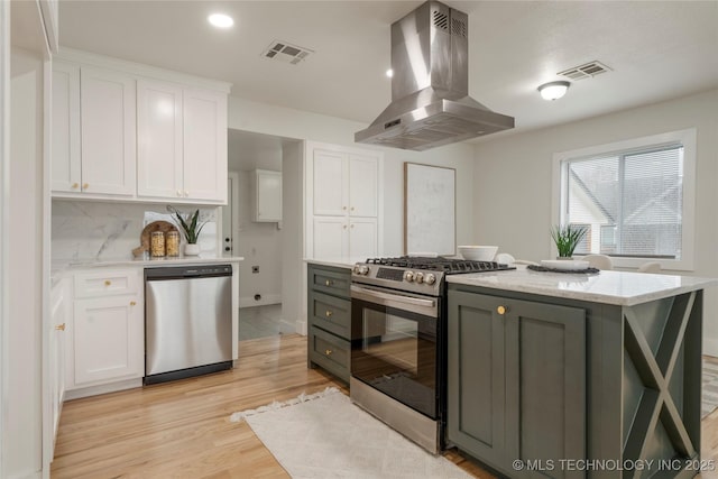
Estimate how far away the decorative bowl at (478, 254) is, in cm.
243.0
